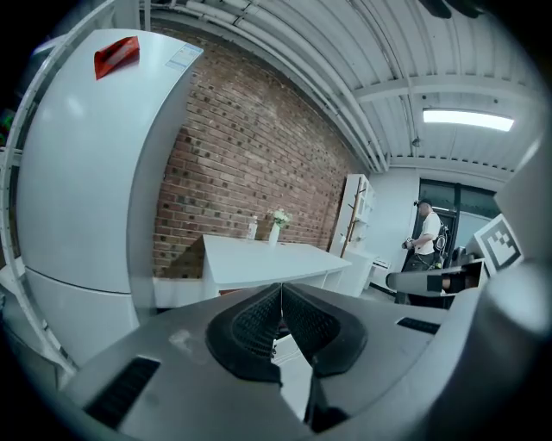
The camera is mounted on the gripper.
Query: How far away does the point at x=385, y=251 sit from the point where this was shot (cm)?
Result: 219.1 centimeters.
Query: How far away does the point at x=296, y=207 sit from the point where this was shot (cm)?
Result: 137.5 centimeters.
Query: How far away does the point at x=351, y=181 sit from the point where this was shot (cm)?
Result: 179.6 centimeters.
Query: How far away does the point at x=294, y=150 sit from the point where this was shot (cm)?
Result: 120.5 centimeters.
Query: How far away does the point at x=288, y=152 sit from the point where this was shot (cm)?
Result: 116.8 centimeters.
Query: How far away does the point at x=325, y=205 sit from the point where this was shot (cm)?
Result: 170.7 centimeters.
